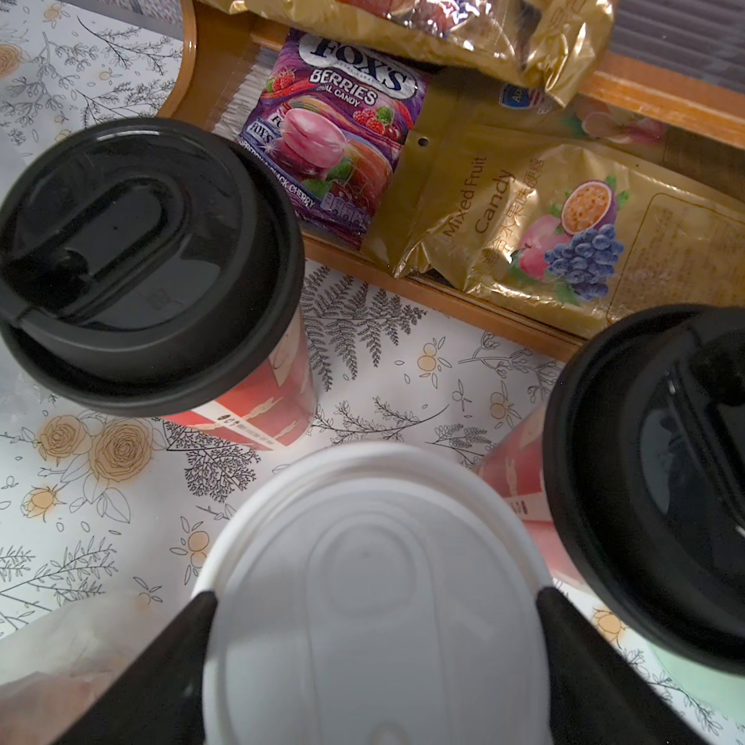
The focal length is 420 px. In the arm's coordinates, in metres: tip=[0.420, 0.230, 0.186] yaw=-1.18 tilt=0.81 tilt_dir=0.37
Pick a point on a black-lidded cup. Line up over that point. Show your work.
Black-lidded cup: pixel (138, 259)
Spot straight below the gripper: (375, 613)
Gap right in the image ≈ -0.062 m
Gap up in the image ≈ 0.078 m
Image right, in the arm's axes = (cos(yaw), sin(yaw)) = (cos(-1.18), sin(-1.18)) = (0.381, -0.925)
Image up, in the arm's axes = (-sin(yaw), cos(yaw)) = (0.925, 0.381)
Move = gap right × image right + gap up × image up = -0.062 × (0.381, -0.925) + 0.078 × (0.925, 0.381) = (0.049, 0.087) m
Goal = tip + move = (0.420, 0.230) + (0.049, 0.087) = (0.469, 0.317) m
Distance to move = √(0.049² + 0.087²) = 0.100 m
Lined up already (within 0.02 m)? 0.100 ≥ 0.02, so no
